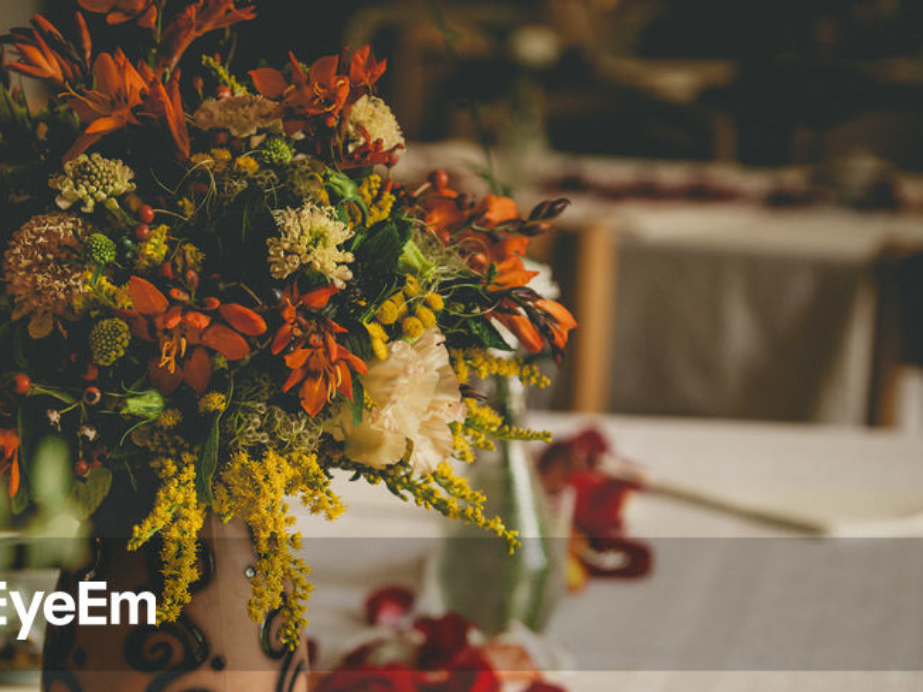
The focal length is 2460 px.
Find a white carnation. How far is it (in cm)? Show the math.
Pixel: (406, 406)
Edges: (380, 469), (438, 329)
Size in pixels = √((438 - 380)² + (469 - 329)²) = 152 px
True size ≈ 6.0 cm
Distance from the camera = focal length · true size / size in pixels = 2460 · 6.0 / 152 = 97.1 cm
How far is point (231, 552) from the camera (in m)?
1.04
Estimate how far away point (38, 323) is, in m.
0.96
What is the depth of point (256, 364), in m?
0.97
